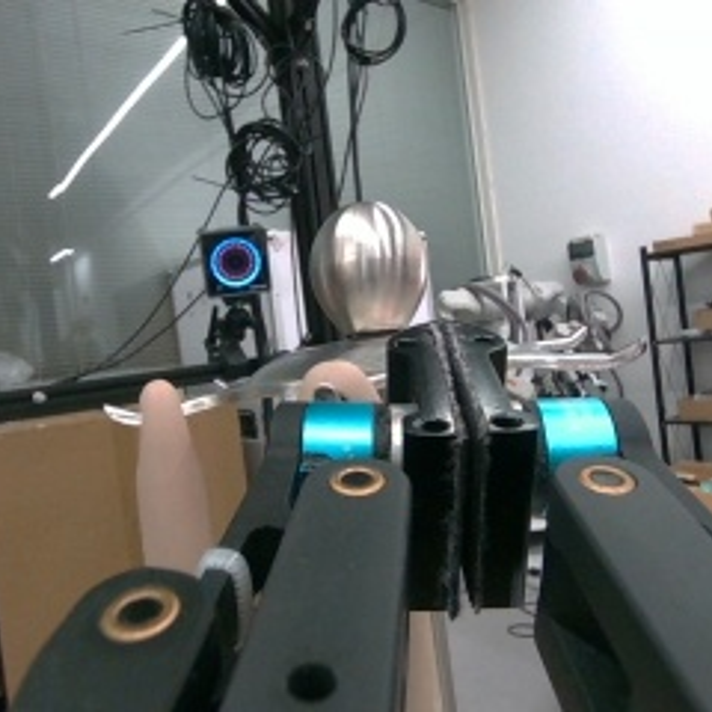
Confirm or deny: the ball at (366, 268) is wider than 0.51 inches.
Yes.
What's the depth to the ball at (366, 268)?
Looks like 0.166 meters.
